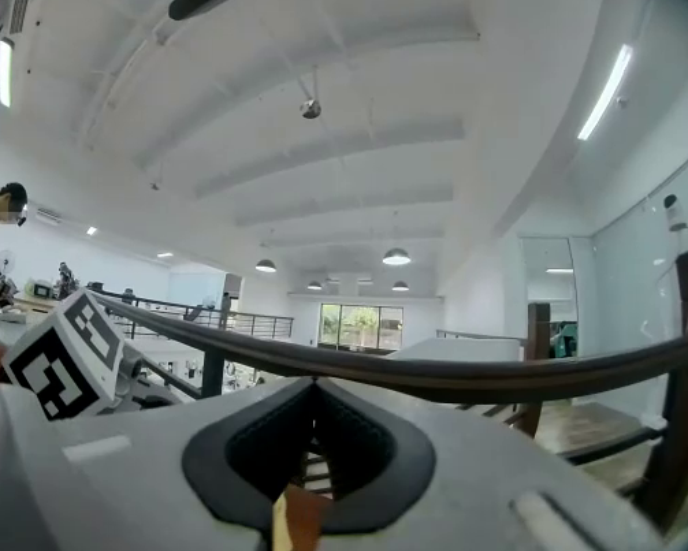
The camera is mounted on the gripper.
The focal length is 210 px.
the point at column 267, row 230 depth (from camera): 213.0 in
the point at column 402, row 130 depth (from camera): 103.5 in
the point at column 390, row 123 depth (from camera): 99.4 in
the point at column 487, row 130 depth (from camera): 70.8 in
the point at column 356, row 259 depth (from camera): 238.7 in
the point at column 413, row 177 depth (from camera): 138.4 in
